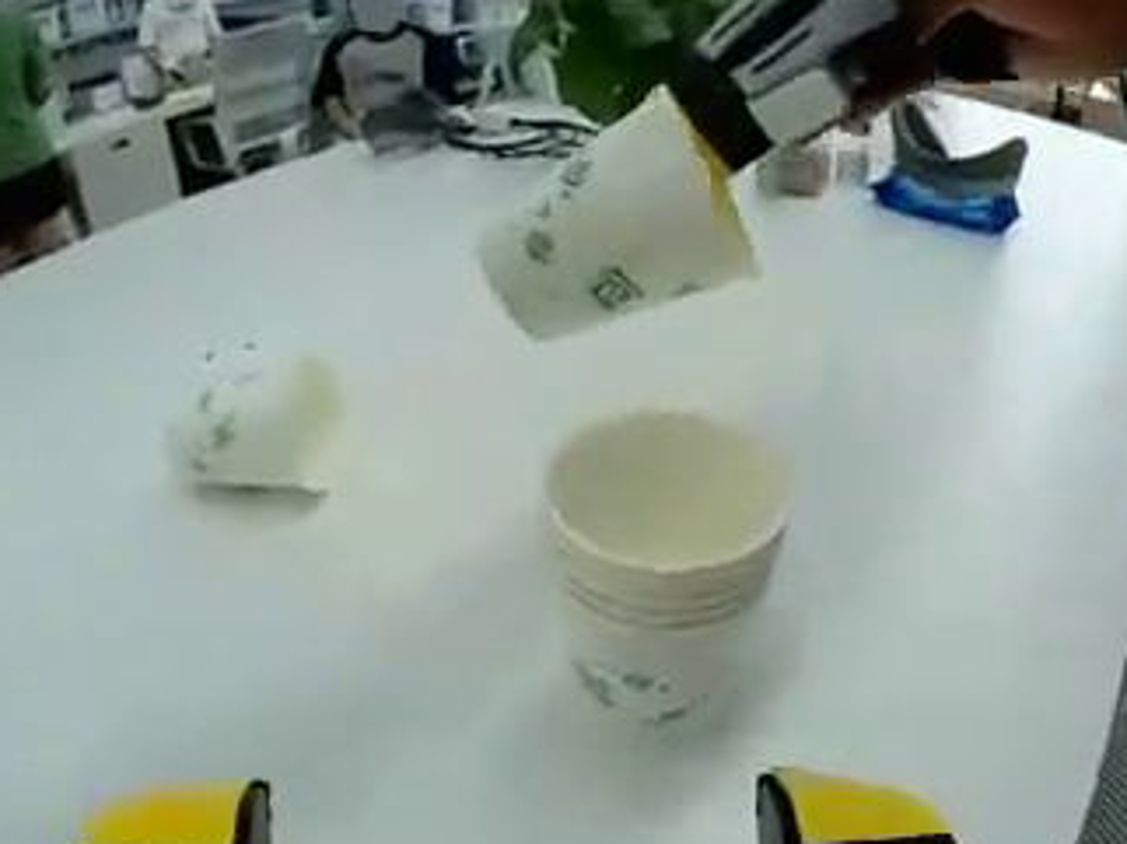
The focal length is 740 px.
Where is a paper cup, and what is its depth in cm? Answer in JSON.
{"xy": [638, 229], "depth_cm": 23.5}
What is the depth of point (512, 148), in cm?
102.4
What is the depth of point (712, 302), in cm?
56.2
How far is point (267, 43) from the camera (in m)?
2.531
